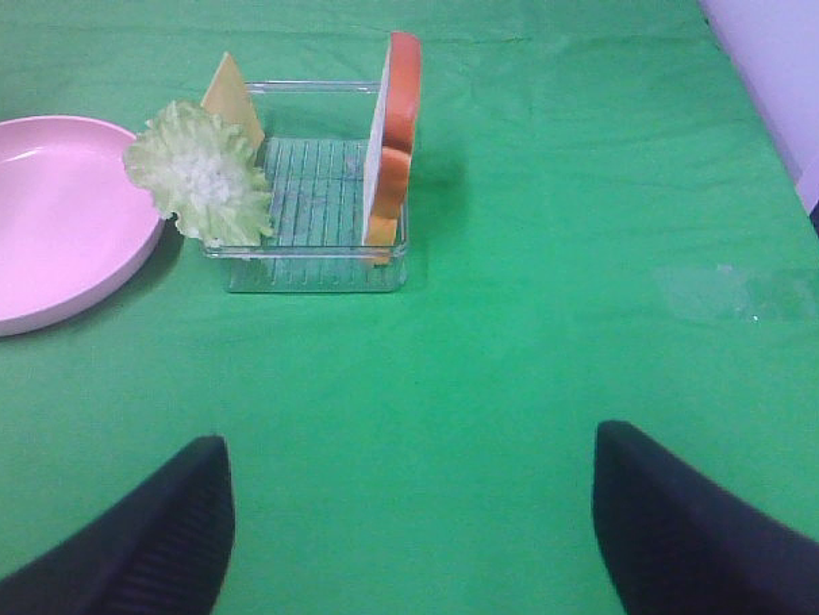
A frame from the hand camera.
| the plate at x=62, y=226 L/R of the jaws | left |
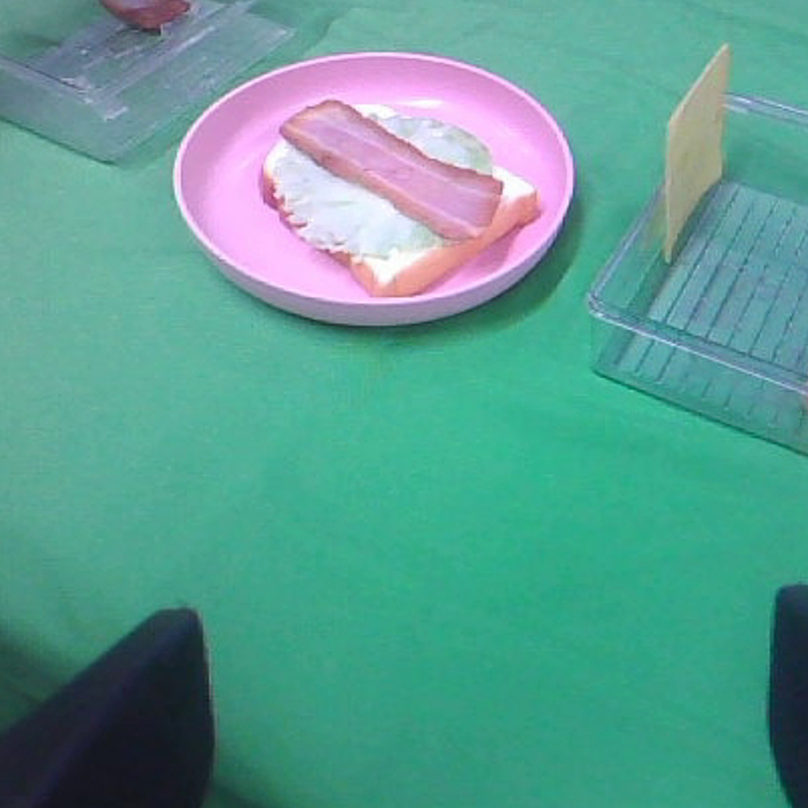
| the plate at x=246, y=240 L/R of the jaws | left |
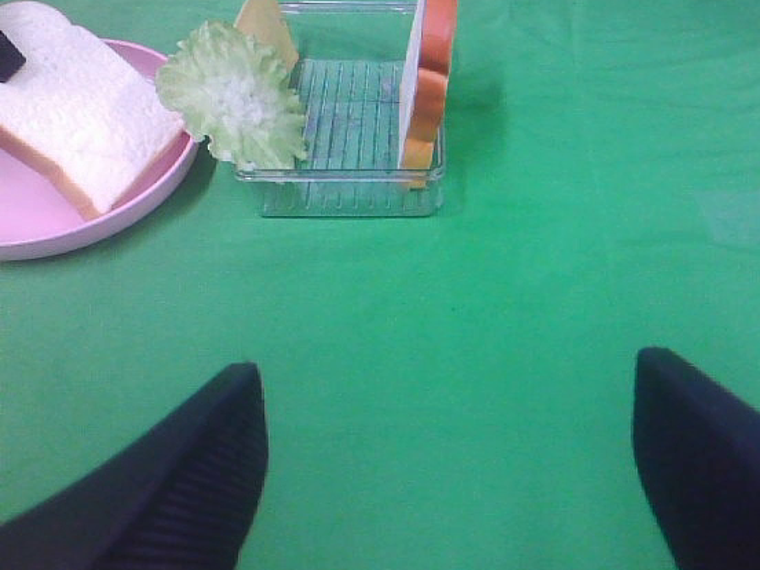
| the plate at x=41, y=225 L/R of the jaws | left |
